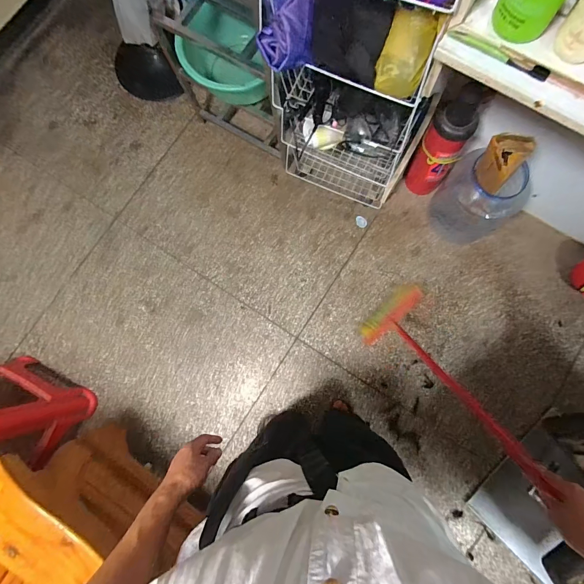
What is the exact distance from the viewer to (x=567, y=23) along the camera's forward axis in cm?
50.3

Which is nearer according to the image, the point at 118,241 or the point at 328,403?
the point at 328,403

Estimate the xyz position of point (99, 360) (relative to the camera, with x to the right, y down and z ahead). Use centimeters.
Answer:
(-72.7, 26.2, 130.0)

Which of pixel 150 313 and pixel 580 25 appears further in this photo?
pixel 150 313

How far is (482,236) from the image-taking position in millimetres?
1234

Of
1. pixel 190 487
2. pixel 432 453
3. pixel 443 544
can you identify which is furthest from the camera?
pixel 432 453

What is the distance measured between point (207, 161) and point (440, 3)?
3.368 ft

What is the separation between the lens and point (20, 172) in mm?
1480

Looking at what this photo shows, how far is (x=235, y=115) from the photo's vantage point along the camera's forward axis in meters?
1.418

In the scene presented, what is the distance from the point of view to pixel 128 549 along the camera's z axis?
0.379 metres

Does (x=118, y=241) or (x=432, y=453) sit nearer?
(x=432, y=453)

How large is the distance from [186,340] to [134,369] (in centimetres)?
22.1

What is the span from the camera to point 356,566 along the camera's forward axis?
0.693 feet

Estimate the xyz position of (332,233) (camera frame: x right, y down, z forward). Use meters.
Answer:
(0.167, -0.233, 1.316)

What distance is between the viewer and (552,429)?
3.418ft

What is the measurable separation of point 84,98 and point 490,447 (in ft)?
7.129

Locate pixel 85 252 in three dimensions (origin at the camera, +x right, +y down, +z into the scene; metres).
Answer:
(-0.827, -0.157, 1.380)

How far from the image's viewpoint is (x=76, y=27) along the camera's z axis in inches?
61.97

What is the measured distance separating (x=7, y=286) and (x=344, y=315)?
134.5 cm

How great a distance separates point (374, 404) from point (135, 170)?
4.409ft

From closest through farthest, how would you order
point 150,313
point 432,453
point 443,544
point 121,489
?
point 443,544 → point 121,489 → point 432,453 → point 150,313

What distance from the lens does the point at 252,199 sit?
4.517ft

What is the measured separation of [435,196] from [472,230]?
0.193m
